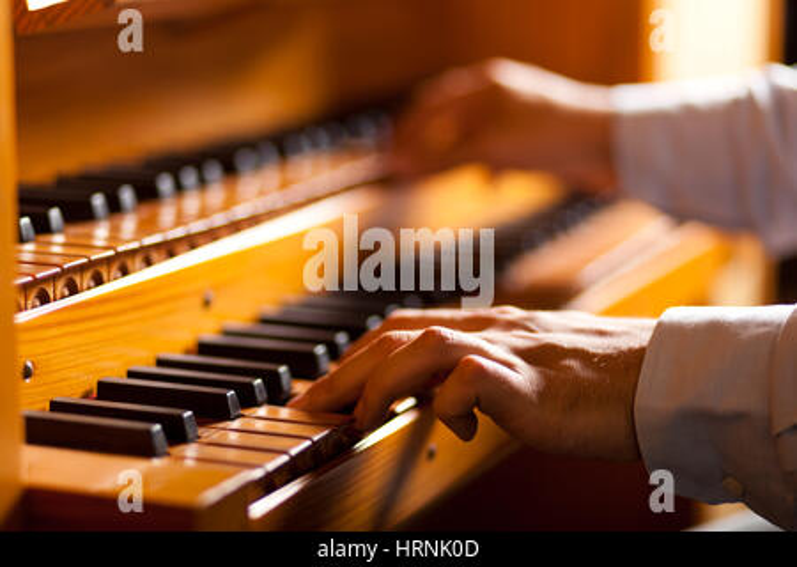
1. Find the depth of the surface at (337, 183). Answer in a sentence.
The distance from the camera to the surface at (337, 183) is 47.8 in.
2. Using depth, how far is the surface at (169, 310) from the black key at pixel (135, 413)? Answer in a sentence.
The real-world distance between the surface at (169, 310) and the black key at pixel (135, 413) is approximately 4.7 in.
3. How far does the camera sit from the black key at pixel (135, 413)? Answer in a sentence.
The estimated depth of the black key at pixel (135, 413) from the camera is 32.4 in.
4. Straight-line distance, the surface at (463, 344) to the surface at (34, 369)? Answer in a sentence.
As the crow flies, the surface at (463, 344) to the surface at (34, 369) is 8.2 in.
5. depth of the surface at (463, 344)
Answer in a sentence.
The distance between the camera and the surface at (463, 344) comes out to 33.6 in.
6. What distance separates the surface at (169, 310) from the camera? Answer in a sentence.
From where the picture was taken, the surface at (169, 310) is about 36.7 in away.
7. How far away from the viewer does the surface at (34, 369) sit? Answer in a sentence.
Seen from the camera, the surface at (34, 369) lies at a depth of 32.7 in.
